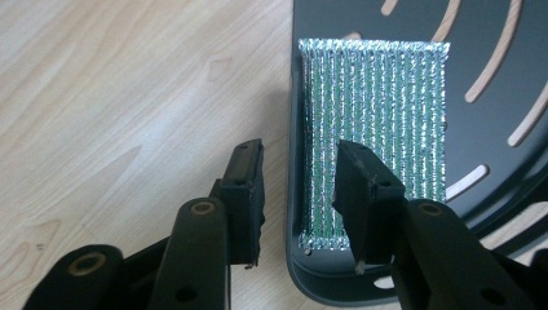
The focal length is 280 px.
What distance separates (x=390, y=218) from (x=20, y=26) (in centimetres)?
25.5

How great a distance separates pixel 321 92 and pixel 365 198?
9.7 cm

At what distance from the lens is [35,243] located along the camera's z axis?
0.600 feet

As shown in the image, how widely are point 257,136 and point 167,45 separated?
0.284 feet

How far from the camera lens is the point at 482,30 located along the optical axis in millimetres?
187

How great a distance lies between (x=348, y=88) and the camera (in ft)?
0.536

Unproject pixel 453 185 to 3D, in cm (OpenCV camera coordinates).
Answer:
(11.7, 2.0, 18.2)

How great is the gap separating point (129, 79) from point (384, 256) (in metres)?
0.185

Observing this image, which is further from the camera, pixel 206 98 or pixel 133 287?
pixel 206 98

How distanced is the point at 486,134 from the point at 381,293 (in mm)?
124

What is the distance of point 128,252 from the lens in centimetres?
18.2

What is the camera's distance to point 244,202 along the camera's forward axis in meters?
0.078

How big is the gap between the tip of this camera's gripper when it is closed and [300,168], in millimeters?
57

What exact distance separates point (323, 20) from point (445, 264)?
6.85 inches

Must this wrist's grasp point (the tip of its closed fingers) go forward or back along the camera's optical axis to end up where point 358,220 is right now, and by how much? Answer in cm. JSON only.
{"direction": "back", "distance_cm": 3.1}

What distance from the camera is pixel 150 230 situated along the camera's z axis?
18.3 cm

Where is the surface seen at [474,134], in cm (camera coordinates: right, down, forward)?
(13.2, -1.3, 18.3)

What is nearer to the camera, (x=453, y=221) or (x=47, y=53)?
(x=453, y=221)

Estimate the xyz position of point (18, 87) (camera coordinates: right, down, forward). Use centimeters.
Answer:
(-17.1, -4.6, 18.7)

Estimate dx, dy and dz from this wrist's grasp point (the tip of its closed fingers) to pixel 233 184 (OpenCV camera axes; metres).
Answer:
(-0.021, 0.001, -0.035)

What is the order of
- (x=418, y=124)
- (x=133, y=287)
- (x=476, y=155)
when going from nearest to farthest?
(x=133, y=287) → (x=418, y=124) → (x=476, y=155)

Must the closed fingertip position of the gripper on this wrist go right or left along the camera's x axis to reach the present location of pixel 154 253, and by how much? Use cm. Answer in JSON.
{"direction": "left", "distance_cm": 3.9}

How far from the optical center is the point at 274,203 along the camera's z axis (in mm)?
183

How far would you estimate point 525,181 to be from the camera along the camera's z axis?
0.593 feet

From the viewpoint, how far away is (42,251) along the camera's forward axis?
0.599 ft

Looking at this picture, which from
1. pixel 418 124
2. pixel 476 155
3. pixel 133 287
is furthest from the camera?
pixel 476 155

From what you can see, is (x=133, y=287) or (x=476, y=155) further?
(x=476, y=155)
